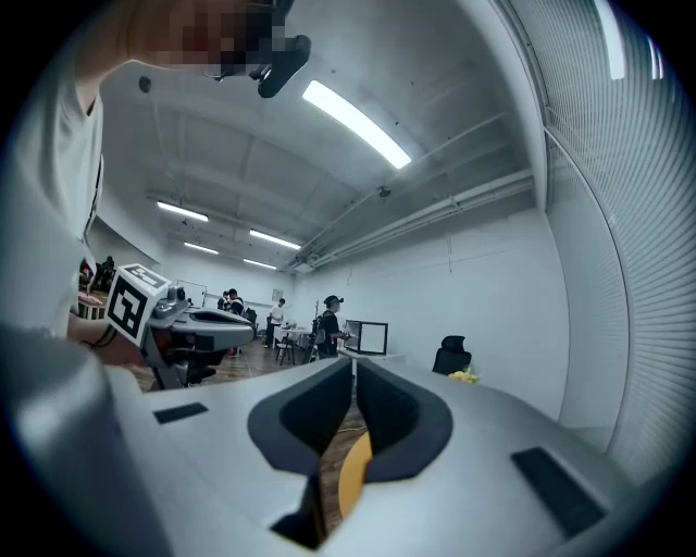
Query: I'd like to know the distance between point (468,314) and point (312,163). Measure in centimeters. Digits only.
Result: 325.9
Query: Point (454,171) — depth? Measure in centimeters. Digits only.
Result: 207.4
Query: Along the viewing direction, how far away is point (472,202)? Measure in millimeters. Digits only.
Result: 1652
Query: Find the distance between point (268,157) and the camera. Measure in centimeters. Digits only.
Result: 226.9
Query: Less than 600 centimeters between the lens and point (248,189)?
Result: Yes.
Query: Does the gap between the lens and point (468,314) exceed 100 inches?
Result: No.
